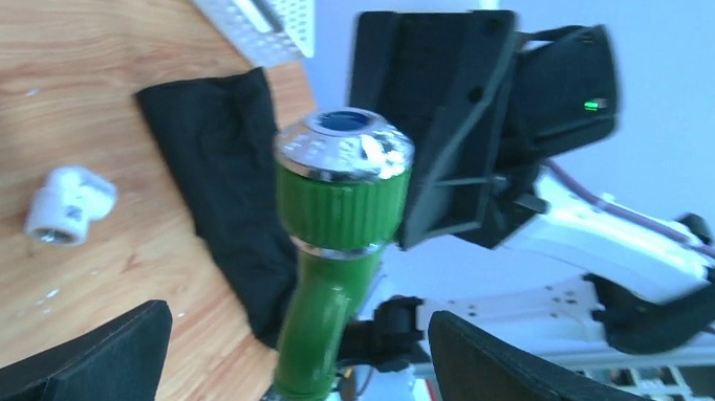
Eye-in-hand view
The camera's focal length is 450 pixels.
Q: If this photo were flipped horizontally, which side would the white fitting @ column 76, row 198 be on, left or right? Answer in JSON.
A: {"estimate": "right"}
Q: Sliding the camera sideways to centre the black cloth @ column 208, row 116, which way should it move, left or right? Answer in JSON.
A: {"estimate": "left"}
